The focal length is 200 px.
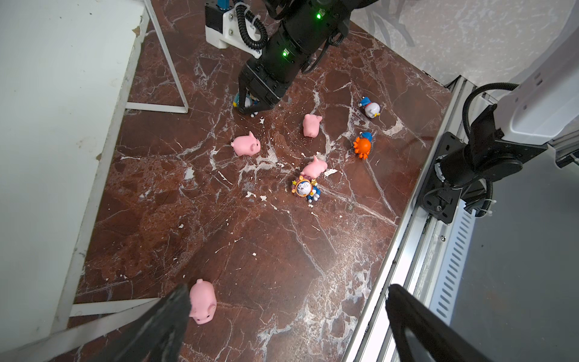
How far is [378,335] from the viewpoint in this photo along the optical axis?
0.302 metres

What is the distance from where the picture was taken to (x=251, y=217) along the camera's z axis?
0.324 m

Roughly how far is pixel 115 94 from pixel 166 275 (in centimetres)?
21.7

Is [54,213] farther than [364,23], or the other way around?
[364,23]

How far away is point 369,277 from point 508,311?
0.260 meters

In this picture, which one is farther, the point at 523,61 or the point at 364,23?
the point at 364,23

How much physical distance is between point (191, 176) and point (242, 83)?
0.159 meters

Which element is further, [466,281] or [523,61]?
[523,61]

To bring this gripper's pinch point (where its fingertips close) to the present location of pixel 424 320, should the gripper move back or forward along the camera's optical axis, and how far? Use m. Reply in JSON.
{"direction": "back", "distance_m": 0.025}

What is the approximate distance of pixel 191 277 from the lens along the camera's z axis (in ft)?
0.923

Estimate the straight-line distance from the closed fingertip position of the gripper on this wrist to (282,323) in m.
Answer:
0.234

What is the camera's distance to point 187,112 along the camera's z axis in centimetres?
36.4

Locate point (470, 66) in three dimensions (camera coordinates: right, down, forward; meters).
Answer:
(0.482, -0.280, 0.537)

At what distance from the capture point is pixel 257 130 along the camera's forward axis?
1.246ft

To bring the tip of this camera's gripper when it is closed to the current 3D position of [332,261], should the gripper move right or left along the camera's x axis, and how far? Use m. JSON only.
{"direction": "right", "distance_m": 0.071}

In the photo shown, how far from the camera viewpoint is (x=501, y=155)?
0.301m

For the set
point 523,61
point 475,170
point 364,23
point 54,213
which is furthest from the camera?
point 364,23

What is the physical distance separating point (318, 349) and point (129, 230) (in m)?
0.306

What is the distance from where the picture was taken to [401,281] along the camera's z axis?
1.100 feet

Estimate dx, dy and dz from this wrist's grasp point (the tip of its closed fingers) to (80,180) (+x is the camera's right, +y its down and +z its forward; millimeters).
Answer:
(-151, -51, 54)

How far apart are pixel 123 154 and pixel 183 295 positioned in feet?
1.058

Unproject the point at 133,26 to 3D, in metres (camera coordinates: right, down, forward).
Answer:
(-0.155, -0.144, 0.203)

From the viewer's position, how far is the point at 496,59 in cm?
50.0

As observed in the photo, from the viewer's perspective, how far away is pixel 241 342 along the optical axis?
267mm

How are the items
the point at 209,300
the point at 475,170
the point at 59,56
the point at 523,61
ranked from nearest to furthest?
the point at 59,56, the point at 209,300, the point at 475,170, the point at 523,61

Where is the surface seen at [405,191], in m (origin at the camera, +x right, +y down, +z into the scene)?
(0.229, 0.021, 0.397)

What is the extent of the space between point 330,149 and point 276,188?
0.440 ft
